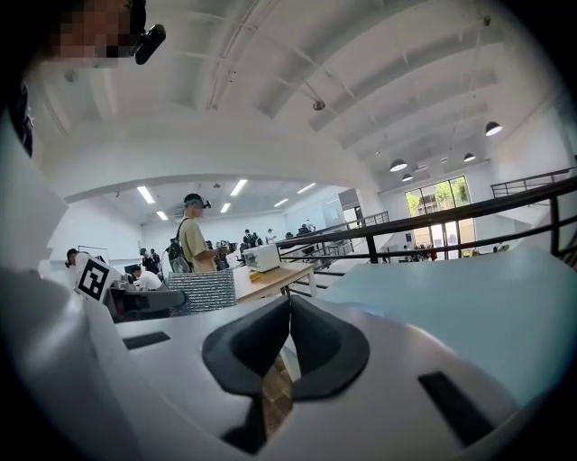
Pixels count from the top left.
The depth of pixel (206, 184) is 4.0 m.
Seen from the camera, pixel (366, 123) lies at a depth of 3.1 m.
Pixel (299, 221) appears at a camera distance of 6.2 m.
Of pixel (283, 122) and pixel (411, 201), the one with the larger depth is pixel (411, 201).
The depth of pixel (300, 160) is 2.9 m.
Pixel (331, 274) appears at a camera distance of 1.3 m.
